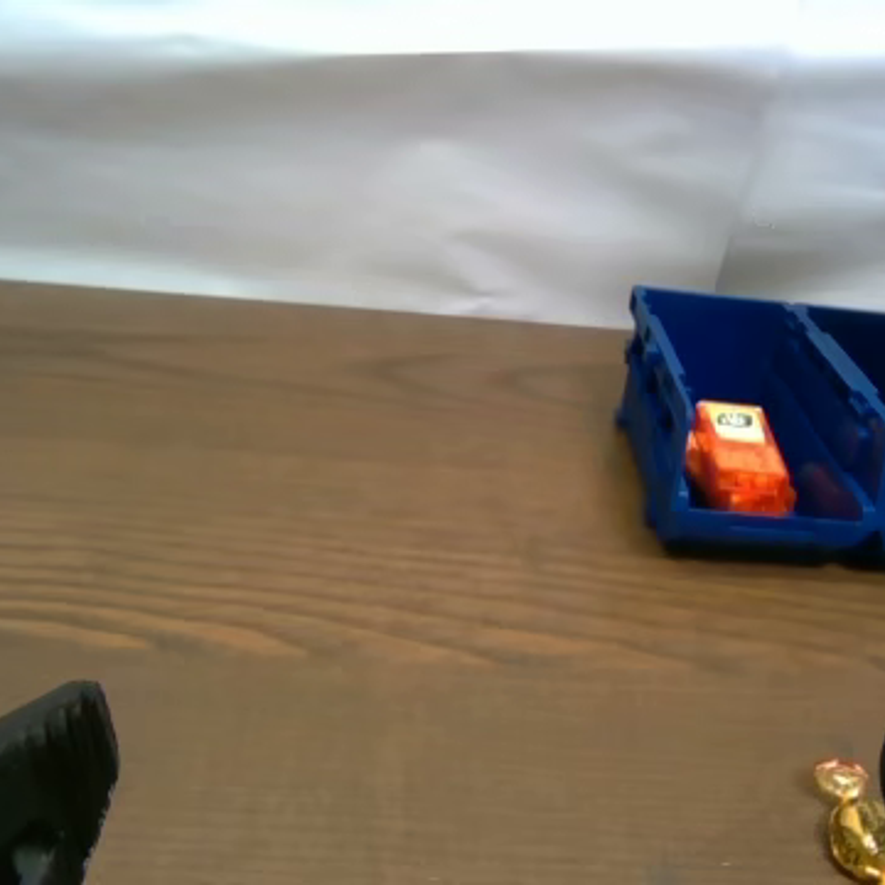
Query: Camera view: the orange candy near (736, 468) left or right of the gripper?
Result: Right, as far as I can tell.
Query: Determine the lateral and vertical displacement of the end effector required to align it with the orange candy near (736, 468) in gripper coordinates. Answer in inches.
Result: It's 4.2 inches right and 4.3 inches down in the gripper's frame.
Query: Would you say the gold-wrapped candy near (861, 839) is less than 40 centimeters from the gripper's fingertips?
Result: Yep.
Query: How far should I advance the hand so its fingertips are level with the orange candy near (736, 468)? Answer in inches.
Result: The orange candy near (736, 468): 11.0 inches.
